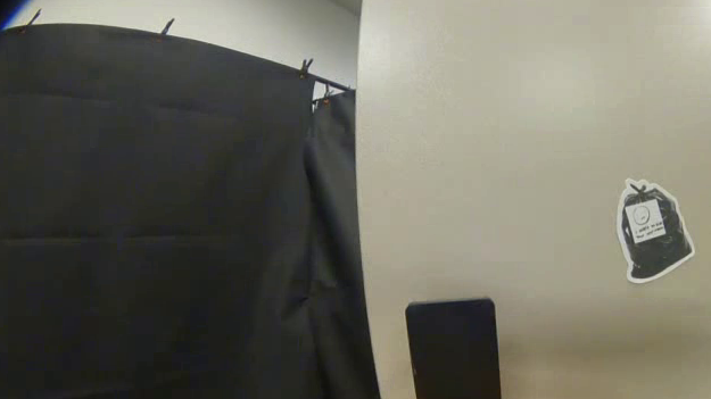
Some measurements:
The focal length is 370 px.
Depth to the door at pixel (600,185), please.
Its depth is about 0.135 m.
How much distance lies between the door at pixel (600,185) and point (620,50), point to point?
The distance is about 0.091 m.
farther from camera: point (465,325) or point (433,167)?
Point (433,167) is deeper.
